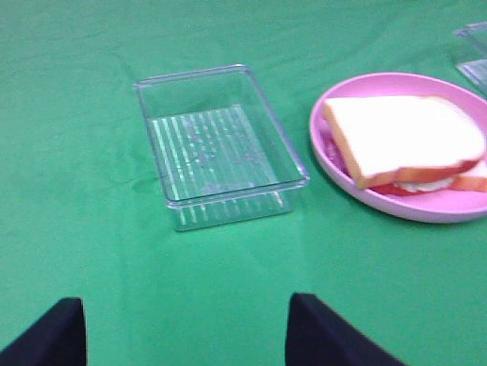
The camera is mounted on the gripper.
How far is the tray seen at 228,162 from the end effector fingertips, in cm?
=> 39.1
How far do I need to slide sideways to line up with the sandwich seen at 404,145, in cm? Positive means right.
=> +21.6
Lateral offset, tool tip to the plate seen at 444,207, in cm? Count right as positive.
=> +25.3
